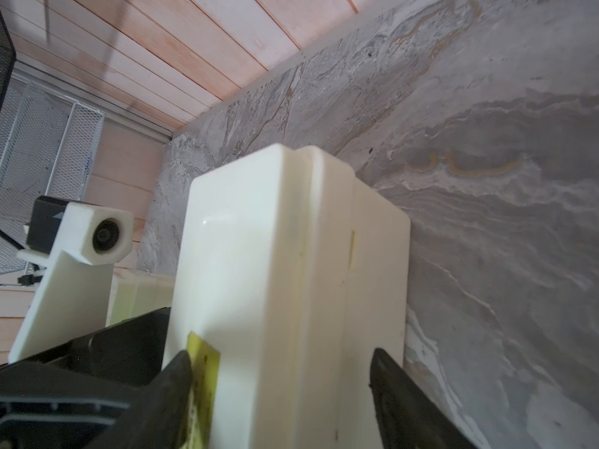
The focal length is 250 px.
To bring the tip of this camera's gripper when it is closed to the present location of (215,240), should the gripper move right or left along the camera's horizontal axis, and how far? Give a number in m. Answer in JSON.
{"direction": "left", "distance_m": 0.028}

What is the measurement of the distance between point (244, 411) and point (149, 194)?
65.6cm

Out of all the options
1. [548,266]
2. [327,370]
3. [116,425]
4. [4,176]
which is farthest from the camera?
[4,176]

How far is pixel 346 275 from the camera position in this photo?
9.2 centimetres

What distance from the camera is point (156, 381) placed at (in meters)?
0.076

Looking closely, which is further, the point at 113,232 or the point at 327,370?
the point at 113,232

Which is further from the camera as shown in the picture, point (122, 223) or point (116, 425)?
point (122, 223)

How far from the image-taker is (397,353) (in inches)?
5.04

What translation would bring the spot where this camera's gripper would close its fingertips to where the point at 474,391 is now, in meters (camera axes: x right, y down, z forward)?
(0.081, 0.017, 0.018)

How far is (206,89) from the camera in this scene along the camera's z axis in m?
0.412

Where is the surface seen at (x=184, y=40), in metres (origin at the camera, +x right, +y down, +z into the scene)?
(-0.154, -0.227, 0.321)

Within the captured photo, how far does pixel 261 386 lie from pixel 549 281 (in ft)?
0.379

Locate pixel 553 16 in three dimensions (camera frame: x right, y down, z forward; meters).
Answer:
(0.115, -0.088, 0.121)

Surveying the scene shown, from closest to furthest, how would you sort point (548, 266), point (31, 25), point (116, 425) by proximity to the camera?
1. point (116, 425)
2. point (548, 266)
3. point (31, 25)

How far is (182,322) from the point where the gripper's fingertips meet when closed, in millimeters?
49

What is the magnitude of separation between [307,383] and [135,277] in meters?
0.251

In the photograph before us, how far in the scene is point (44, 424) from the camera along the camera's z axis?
81 millimetres

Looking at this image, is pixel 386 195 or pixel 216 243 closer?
pixel 216 243

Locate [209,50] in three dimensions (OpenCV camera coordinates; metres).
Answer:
(-0.122, -0.218, 0.329)

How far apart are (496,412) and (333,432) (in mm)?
73

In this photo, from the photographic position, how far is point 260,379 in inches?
2.81

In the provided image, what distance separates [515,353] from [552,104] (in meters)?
0.099

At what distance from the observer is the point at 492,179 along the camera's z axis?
125mm

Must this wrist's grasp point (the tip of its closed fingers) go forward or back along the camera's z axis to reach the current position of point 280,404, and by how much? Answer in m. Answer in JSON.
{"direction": "back", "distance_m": 0.022}

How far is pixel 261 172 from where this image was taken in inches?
3.35

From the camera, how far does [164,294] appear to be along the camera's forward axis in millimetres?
266

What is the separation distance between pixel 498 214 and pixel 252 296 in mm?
116
